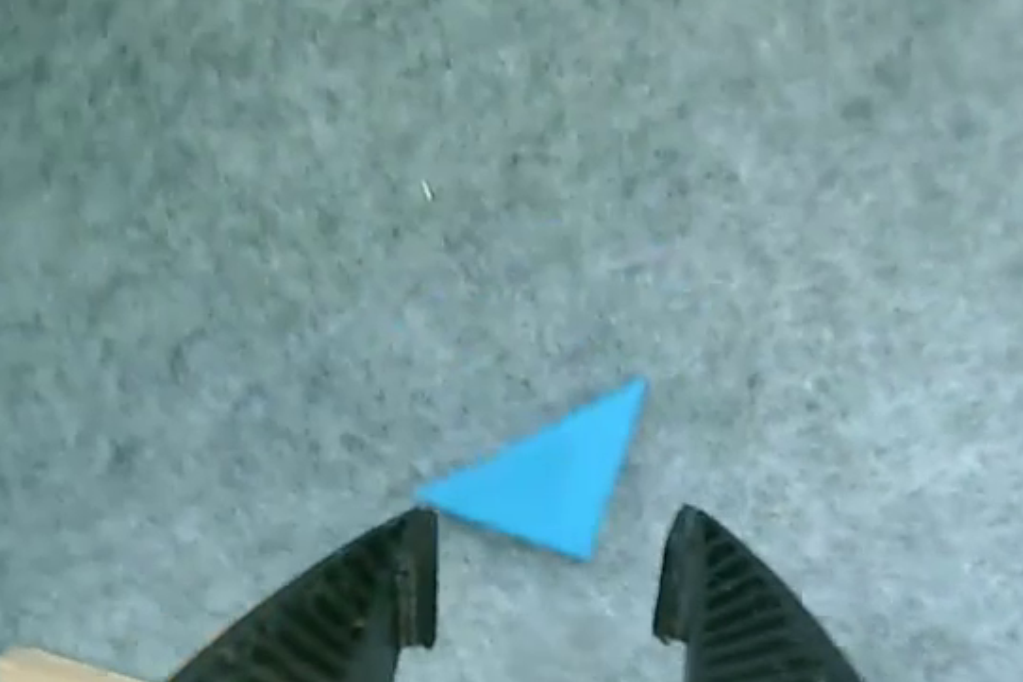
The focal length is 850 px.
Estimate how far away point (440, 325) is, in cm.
16.7
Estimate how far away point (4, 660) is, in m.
0.177
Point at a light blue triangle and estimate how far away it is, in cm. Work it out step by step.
Location: (542, 492)
Opposite edges: (529, 437), (589, 557)
Apparent size = √((589 - 529)² + (557 - 437)²) = 134 px
Actual size ≈ 2.5 cm
Depth = focal length · actual size / apparent size = 850 · 2.5 / 134 = 15.9 cm
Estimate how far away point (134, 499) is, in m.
0.180
